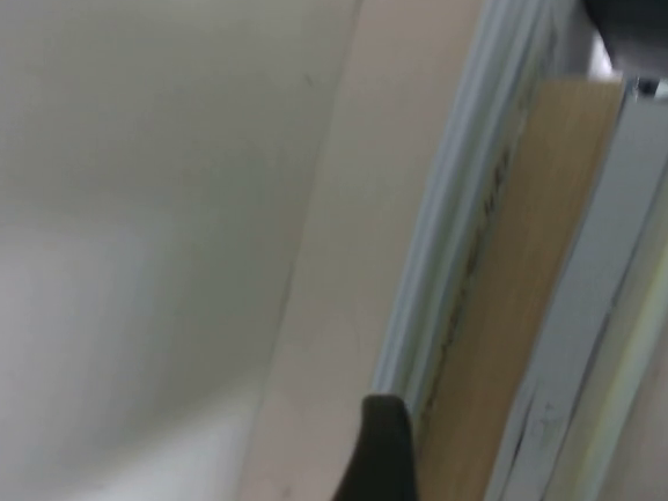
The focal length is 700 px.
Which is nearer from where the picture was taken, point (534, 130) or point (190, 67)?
point (190, 67)

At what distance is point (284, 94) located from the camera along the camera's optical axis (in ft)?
0.53

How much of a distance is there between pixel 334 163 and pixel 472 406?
0.246 ft

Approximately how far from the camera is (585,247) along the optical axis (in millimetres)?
174

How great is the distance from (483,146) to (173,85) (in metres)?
0.08

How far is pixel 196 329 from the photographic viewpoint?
15.4cm

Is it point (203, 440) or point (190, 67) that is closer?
point (190, 67)

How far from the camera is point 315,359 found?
0.621ft

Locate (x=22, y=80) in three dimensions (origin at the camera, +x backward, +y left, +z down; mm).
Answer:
(-96, 42, -23)

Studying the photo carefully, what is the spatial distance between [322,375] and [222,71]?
0.09 m

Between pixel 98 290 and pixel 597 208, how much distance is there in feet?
0.39

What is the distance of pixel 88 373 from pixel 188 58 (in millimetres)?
59

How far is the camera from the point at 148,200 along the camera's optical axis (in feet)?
0.41

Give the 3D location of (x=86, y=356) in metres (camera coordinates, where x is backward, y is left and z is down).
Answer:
(-0.123, 0.044, 0.019)

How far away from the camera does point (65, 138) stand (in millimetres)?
105

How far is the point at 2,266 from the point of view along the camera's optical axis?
3.97 inches

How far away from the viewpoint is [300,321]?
193 millimetres

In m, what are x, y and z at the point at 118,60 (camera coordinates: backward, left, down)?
(-0.111, 0.034, -0.030)

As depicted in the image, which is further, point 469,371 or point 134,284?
point 469,371

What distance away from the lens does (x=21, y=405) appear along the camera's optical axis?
0.366 feet

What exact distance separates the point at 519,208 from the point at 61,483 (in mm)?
125
